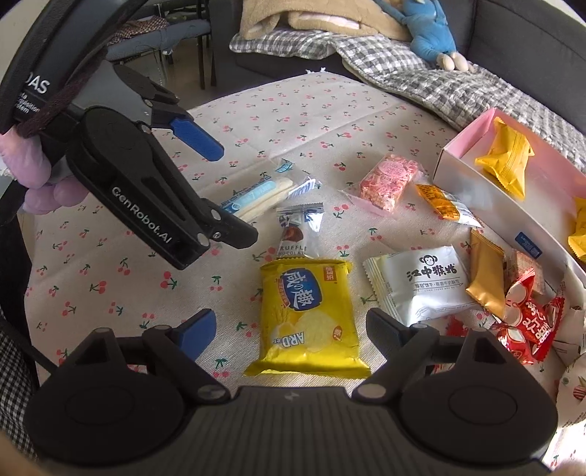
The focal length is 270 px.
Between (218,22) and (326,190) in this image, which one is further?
(218,22)

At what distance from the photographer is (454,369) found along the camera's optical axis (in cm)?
5.8

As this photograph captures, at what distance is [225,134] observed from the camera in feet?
1.031

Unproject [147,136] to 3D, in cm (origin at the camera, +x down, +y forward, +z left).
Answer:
(-6.0, 12.2, 7.6)

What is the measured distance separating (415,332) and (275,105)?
1.243 ft

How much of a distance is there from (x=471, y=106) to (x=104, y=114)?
0.482 metres

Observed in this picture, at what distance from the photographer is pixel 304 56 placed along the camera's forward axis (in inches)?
20.53

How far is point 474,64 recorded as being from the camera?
52.3cm

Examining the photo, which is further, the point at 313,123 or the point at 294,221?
the point at 313,123

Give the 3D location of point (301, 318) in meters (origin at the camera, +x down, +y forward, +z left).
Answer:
(0.037, 0.143, -0.006)

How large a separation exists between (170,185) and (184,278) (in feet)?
0.296

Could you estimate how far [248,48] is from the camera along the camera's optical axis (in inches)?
25.47

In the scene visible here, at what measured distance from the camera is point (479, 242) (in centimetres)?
19.7

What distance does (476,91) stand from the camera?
339 mm

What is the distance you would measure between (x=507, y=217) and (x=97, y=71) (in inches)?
13.18

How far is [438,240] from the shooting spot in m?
0.209

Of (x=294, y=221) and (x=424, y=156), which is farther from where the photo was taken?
(x=424, y=156)
